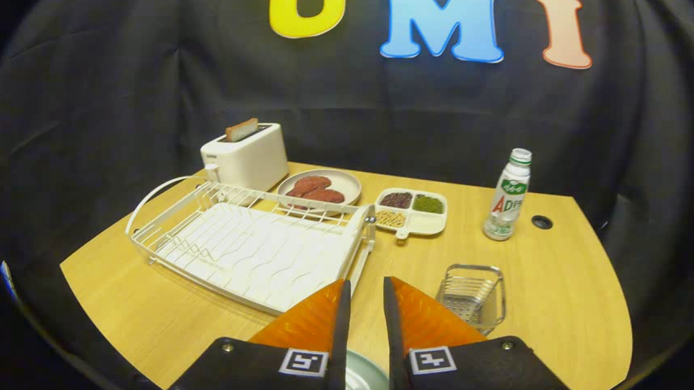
Question: Could you check which is nearer to the camera, the small metal basket at column 472, row 291 or pixel column 282, row 85?
Answer: small metal basket at column 472, row 291

Question: Checking: how far is the white toaster at column 246, row 154 from the wooden table at column 166, row 313 (cm)? Just the number.
Answer: 41.3

Question: I need the actual distance from the white bottle at column 509, row 195 to the small metal basket at column 472, row 291, not the on-screen one. In cm, please. Just the number.
Answer: 20.9

Question: How far away does the wooden table at column 166, row 313 sit from the point where this was shot (cm)? Just the number.
Answer: 31.2

